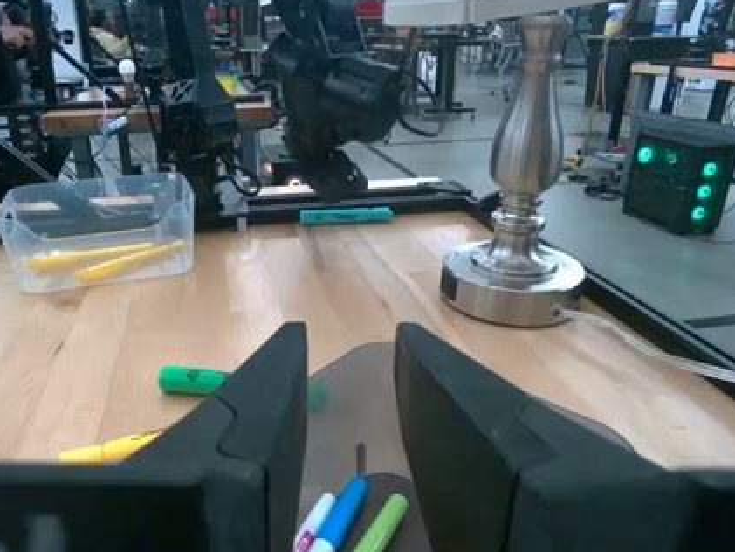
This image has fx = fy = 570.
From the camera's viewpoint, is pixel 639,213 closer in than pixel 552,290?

no

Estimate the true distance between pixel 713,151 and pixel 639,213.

Looks like 53.9 centimeters.

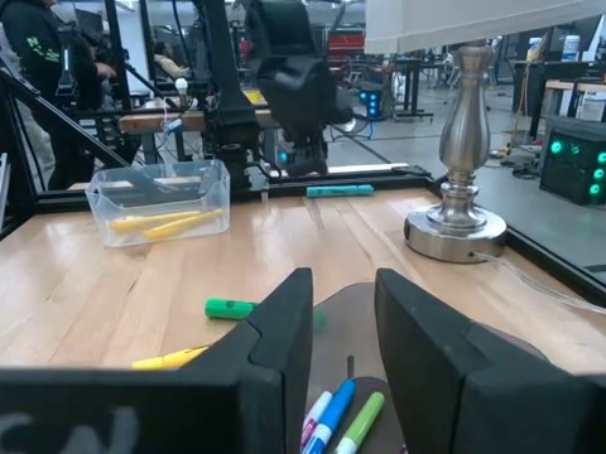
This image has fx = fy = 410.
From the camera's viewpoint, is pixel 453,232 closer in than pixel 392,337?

no

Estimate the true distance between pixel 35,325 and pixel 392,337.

Looks like 45.1 centimeters.

